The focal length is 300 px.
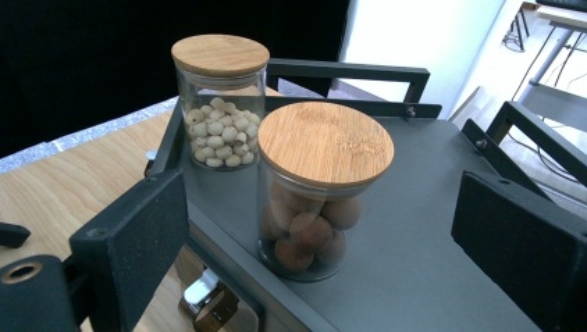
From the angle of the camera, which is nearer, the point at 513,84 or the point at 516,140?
the point at 516,140

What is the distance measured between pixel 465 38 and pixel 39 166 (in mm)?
1839

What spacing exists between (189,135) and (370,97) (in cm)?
189.1

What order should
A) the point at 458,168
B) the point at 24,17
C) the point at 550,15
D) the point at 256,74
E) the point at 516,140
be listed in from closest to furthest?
1. the point at 256,74
2. the point at 458,168
3. the point at 24,17
4. the point at 550,15
5. the point at 516,140

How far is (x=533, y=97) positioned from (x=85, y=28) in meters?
2.009

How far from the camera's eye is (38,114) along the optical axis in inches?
38.86

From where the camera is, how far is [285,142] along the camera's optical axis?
0.141 m

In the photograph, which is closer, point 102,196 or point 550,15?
point 102,196

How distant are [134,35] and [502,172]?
4.054ft

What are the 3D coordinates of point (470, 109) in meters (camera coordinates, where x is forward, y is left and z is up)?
(2.089, -1.230, 0.396)

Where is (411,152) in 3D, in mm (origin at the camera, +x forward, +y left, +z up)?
(279, -109, 13)

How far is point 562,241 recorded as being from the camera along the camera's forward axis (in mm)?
62

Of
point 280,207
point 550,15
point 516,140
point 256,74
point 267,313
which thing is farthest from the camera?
point 516,140

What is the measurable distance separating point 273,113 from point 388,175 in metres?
0.133

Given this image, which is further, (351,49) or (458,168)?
(351,49)

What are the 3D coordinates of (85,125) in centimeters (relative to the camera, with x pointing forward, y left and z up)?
(112.5, 77.8, 15.1)

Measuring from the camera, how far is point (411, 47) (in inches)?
68.67

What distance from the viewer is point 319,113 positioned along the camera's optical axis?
0.537 ft

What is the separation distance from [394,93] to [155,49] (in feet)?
4.457

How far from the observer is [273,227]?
0.496ft

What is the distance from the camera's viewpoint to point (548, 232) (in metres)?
0.064

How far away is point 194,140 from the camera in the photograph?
228mm

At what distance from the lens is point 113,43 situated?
41.77 inches
